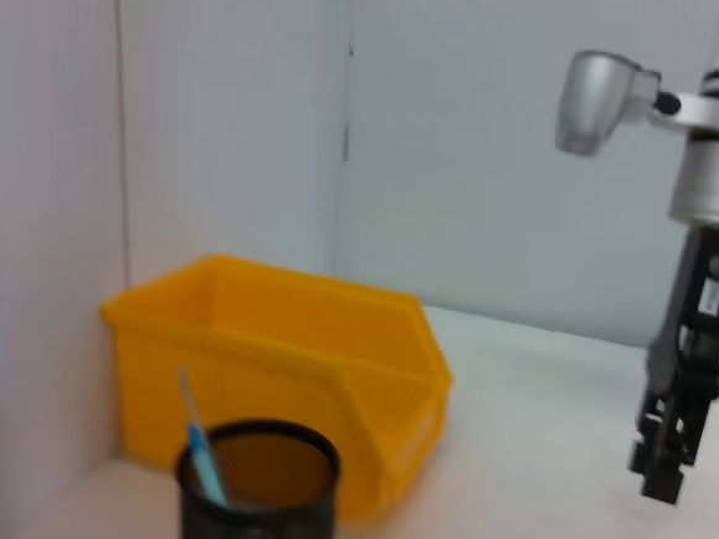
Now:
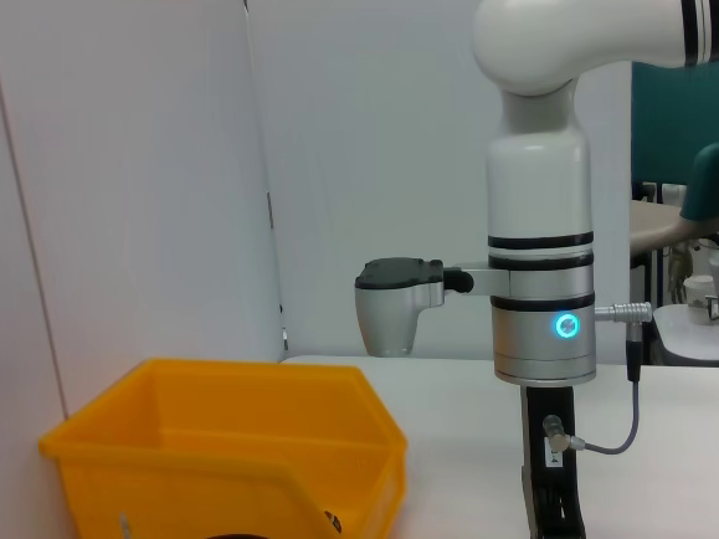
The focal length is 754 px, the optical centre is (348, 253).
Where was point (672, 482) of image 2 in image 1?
[715, 473]
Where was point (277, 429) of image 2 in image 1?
[325, 344]
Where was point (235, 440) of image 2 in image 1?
[282, 347]
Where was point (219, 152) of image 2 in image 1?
[310, 68]
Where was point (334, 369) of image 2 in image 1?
[393, 294]
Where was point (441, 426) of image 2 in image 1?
[483, 379]
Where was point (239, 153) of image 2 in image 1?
[328, 75]
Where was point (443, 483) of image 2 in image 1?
[479, 431]
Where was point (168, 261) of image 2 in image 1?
[244, 164]
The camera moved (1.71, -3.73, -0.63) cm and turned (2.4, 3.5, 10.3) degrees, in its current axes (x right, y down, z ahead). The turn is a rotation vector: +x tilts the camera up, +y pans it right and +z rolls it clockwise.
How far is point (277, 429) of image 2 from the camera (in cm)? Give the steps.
Match in image 1: (325, 344)
Lens distortion: small
Without the rotation = (325, 344) rotated by (-2.4, -3.5, -10.3) degrees = (298, 383)
Shift in y = 383 - 429 = -46 px
Pixels from centre = 383 - 253 = 130 px
Depth = (focal length · move down - pixels from centre · move ahead) / shift = (754 · (-3.73) - 130 · (-0.63)) / (-46) = (-2812.42 - (-81.9)) / (-46) = -2730.52 / (-46) = 59.4 cm
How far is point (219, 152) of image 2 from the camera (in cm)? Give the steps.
Match in image 1: (310, 68)
Lens distortion: small
Without the rotation = (310, 68) rotated by (-2.4, -3.5, -10.3) degrees = (235, 114)
Shift in y = 114 - 152 = -38 px
Pixels from centre = 114 - 253 = -139 px
Depth = (focal length · move down - pixels from centre · move ahead) / shift = (754 · (-3.73) - (-139) · (-0.63)) / (-38) = (-2812.42 - 87.57) / (-38) = -2899.99 / (-38) = 76.3 cm
